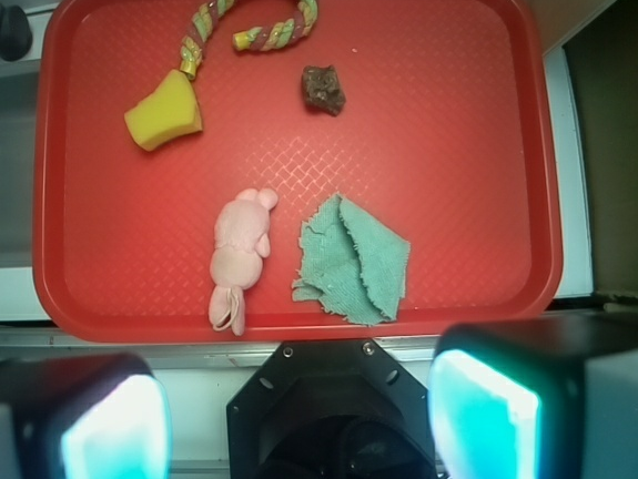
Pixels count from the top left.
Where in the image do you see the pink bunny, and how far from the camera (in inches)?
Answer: (x=236, y=261), 9.6 inches
